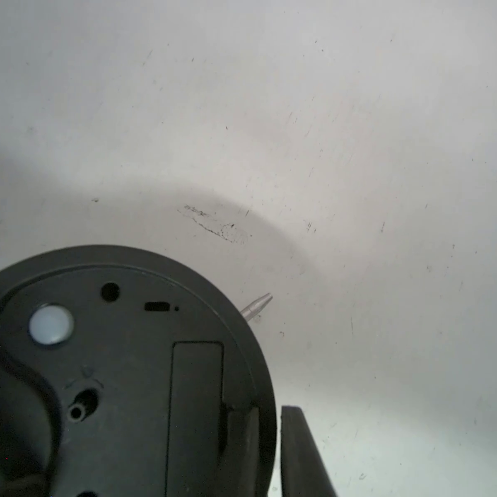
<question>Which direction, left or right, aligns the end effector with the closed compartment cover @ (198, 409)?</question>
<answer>Left.</answer>
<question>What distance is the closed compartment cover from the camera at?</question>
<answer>9.6 cm.</answer>
